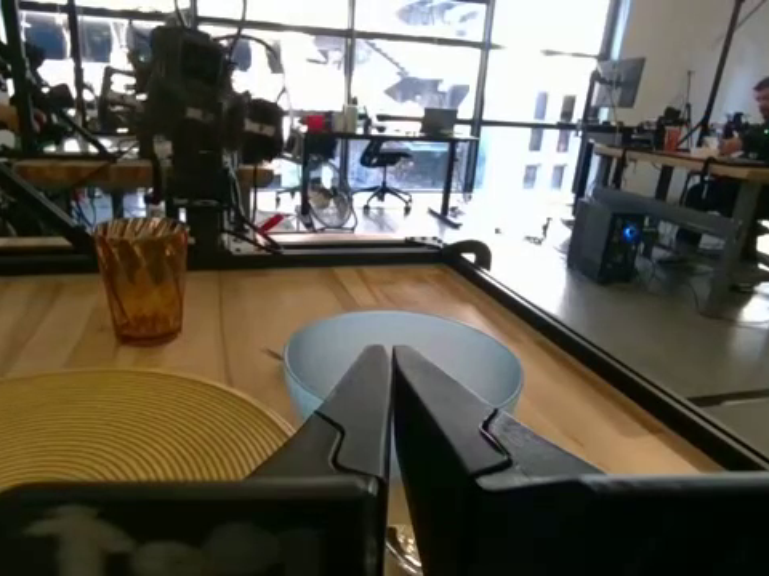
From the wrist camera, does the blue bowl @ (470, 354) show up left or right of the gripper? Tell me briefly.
Right, that's it.
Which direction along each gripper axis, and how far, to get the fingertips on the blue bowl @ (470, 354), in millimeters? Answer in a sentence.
It's 86 mm right, 146 mm down and 282 mm forward in the gripper's frame.
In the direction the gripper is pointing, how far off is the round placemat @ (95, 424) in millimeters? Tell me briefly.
About 230 mm, forward only.
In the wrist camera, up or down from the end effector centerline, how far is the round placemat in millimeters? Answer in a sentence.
The round placemat is 177 mm down.
